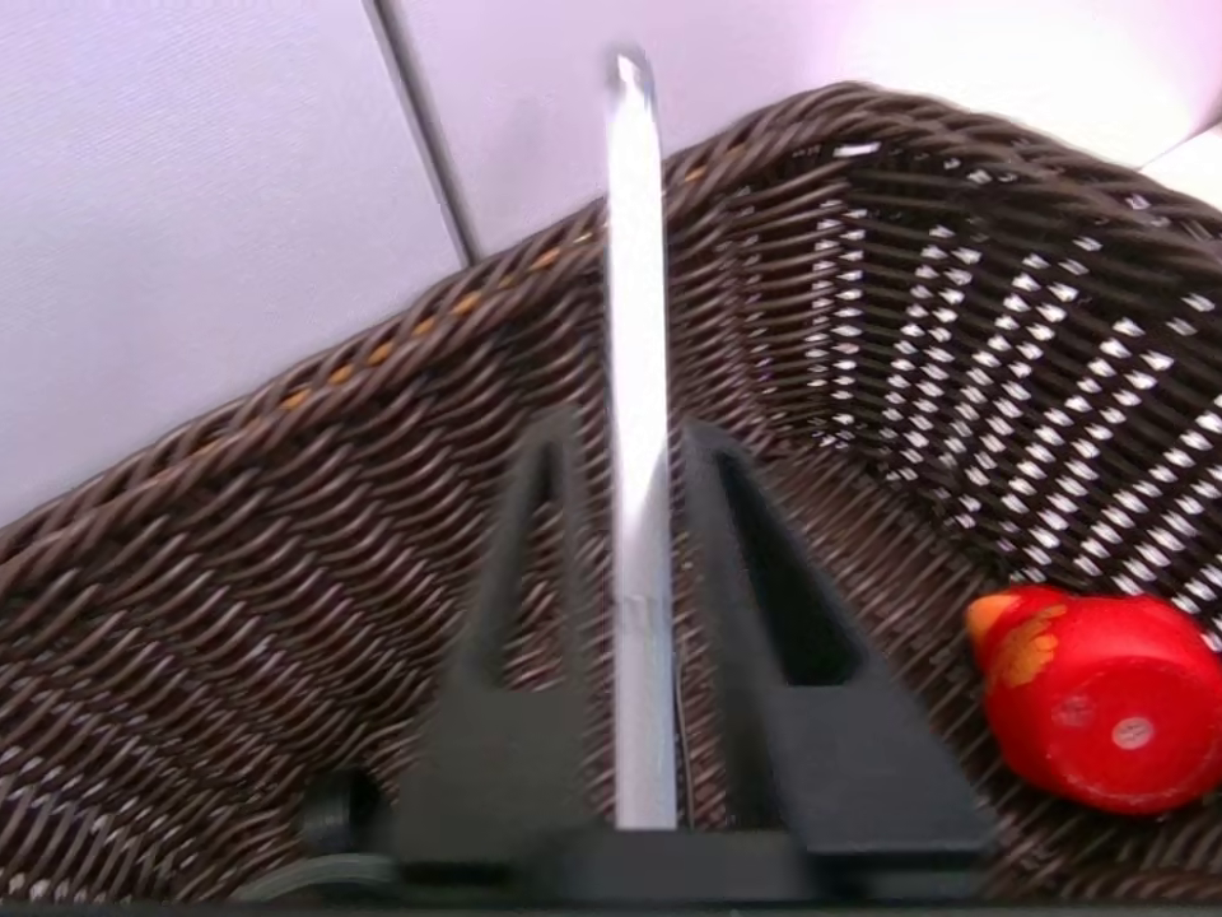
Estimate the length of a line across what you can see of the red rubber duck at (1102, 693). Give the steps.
True size ~ 4.5 cm
Opposite edges: (1092, 807), (1111, 595)
Apparent size = sqrt((1111 - 1092)**2 + (807 - 595)**2) = 213 px
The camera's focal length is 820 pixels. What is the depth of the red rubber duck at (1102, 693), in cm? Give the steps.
Distance from the camera = focal length * true size / apparent size = 820 * 4.5 / 213 = 17.3 cm
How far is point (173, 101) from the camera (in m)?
0.138
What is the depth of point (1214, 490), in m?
0.164
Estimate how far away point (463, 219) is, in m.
0.182
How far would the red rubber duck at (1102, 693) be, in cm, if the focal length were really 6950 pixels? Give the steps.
Distance from the camera = focal length * true size / apparent size = 6950 * 4.5 / 213 = 146.8 cm
